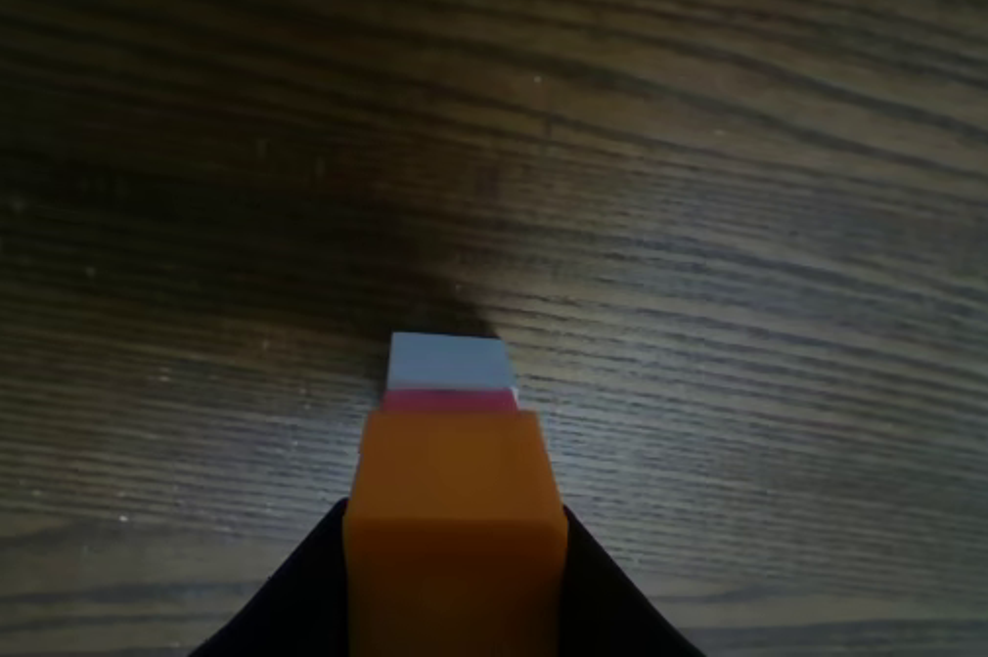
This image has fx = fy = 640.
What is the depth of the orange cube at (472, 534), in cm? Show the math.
True size ≈ 2.7 cm
Edge pixels: (345, 534), (566, 534)
Size in pixels = 566 - 345 = 221 px
Distance = focal length * true size / size in pixels = 640 * 2.7 / 221 = 7.8 cm
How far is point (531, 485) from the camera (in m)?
0.084
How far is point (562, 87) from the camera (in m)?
0.133
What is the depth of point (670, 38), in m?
0.131
